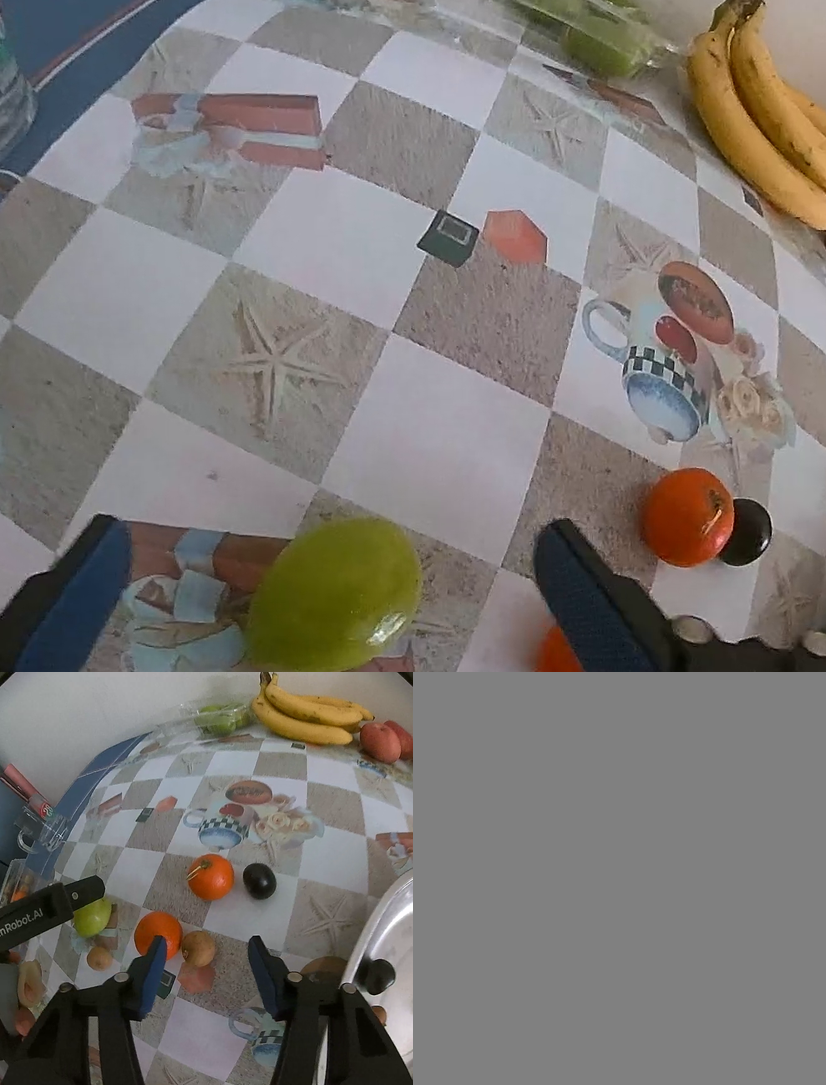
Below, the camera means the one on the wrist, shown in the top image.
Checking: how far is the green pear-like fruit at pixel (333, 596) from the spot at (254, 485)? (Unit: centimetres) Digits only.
5.3

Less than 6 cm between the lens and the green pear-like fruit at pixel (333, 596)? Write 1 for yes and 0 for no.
0

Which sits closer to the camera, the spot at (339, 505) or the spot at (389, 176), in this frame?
spot at (339, 505)

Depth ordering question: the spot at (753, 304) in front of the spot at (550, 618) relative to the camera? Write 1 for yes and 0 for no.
0

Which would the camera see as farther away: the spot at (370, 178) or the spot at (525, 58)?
spot at (525, 58)

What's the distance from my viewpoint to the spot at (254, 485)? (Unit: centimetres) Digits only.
15.2

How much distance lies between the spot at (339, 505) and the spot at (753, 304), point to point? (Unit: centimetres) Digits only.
25.0

